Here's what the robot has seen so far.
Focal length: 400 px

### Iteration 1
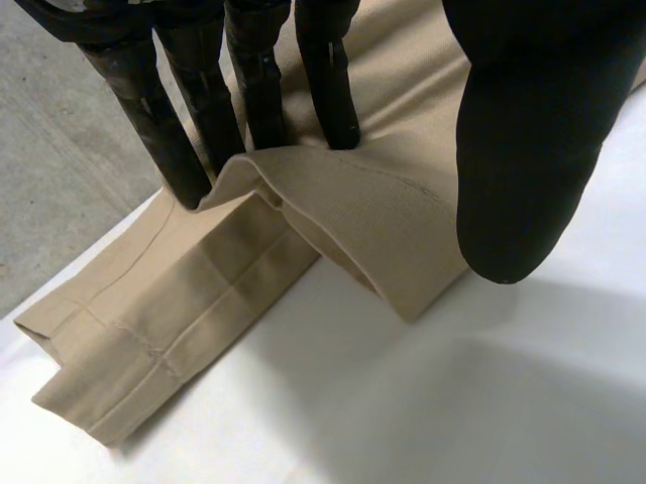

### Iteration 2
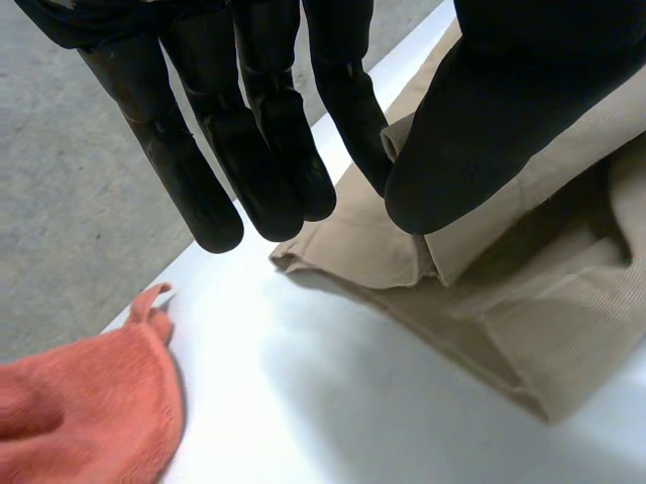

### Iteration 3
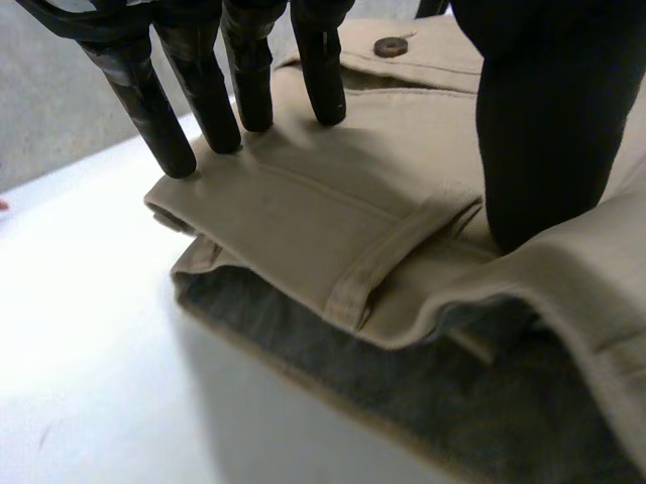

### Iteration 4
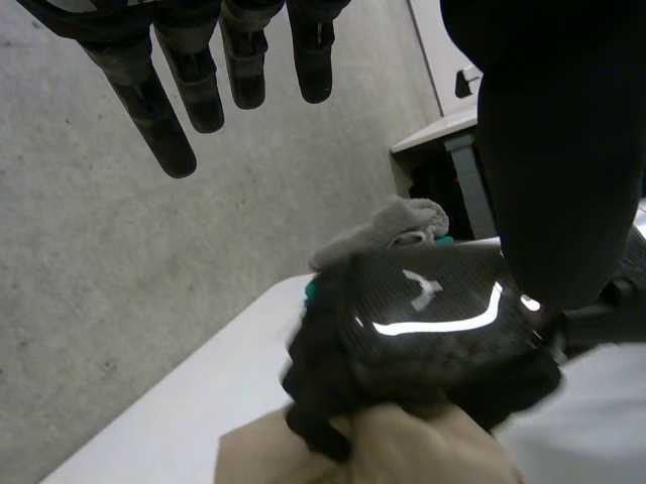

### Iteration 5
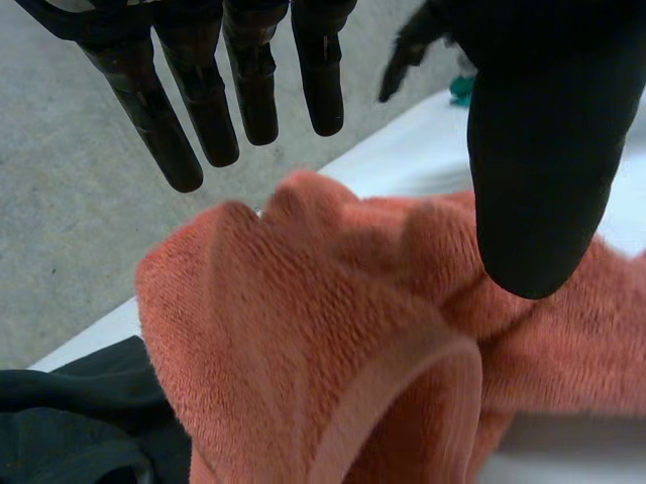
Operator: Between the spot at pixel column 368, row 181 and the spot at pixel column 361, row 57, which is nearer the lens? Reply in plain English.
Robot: The spot at pixel column 368, row 181.
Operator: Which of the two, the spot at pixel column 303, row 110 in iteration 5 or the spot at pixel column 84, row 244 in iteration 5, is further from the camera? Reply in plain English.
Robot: The spot at pixel column 303, row 110 in iteration 5 is more distant.
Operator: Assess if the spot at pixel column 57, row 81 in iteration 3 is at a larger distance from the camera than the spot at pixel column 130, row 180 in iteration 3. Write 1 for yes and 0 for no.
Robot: 1
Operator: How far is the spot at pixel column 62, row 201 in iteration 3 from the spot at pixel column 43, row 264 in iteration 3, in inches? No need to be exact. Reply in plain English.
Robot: I get 6 in.
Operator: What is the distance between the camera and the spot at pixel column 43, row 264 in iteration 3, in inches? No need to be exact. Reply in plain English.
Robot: Somewhere near 11 in.
